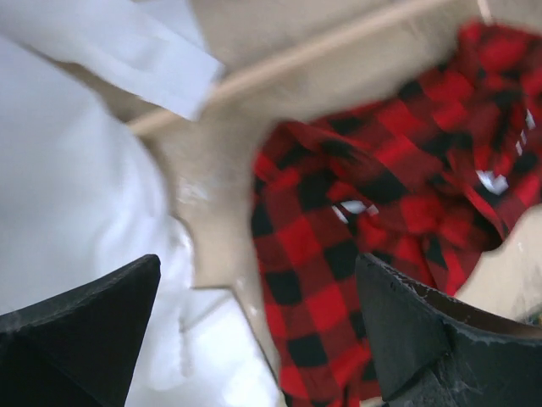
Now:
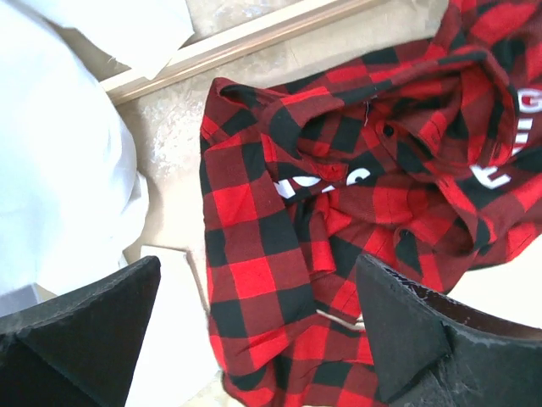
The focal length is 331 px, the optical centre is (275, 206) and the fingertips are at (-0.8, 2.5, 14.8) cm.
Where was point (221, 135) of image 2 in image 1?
[276, 172]
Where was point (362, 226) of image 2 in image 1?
[397, 238]
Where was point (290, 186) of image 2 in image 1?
[341, 212]
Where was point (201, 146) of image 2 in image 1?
[255, 185]
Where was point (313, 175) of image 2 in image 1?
[357, 199]
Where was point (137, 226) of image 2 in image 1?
[183, 275]
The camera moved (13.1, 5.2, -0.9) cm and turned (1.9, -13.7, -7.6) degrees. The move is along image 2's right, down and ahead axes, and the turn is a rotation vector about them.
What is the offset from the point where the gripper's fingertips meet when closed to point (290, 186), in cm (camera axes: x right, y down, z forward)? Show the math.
Same point in image 1: (341, 212)
Lens distortion: small
Corrected for the turn = (341, 212) rotated by (-1.9, 13.7, 7.6) degrees = (427, 239)
Parallax in x = 427 - 290 = 137 px
Pixels from centre = 427 - 275 = 152 px
Depth = (focal length · move right - pixels from centre · move ahead) / parallax = (331 · 13.1 - 152 · (-0.9)) / 137 = (4336.1 - (-136.8)) / 137 = 4472.9 / 137 = 32.6 cm
Right of the camera = (x - centre x) · depth / focal length = (290 - 275) · 32.6 / 331 = 1.5 cm
Down from the camera = (y - centre y) · depth / focal length = (186 - 206) · 32.6 / 331 = -2.0 cm
From the fingertips = (right, down, depth) - fingertips = (1.5, -2.0, 32.6) - (-0.8, 2.5, 14.8) = (2.3, -4.5, 17.8) cm
Between the fingers? no
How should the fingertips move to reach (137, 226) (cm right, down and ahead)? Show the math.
Same point in image 1: (183, 275)
Lens distortion: small
Corrected for the turn = (183, 275) rotated by (-1.9, 13.7, 7.6) degrees = (255, 276)
Parallax in x = 255 - 137 = 118 px
Pixels from centre = 255 - 275 = -20 px
Depth = (focal length · move right - pixels from centre · move ahead) / parallax = (331 · 13.1 - (-20) · (-0.9)) / 118 = (4336.1 - 18) / 118 = 4318.1 / 118 = 36.6 cm
Right of the camera = (x - centre x) · depth / focal length = (137 - 275) · 36.6 / 331 = -15.3 cm
Down from the camera = (y - centre y) · depth / focal length = (226 - 206) · 36.6 / 331 = 2.2 cm
From the fingertips = (right, down, depth) - fingertips = (-15.3, 2.2, 36.6) - (-0.8, 2.5, 14.8) = (-14.5, -0.3, 21.8) cm
Between the fingers? no
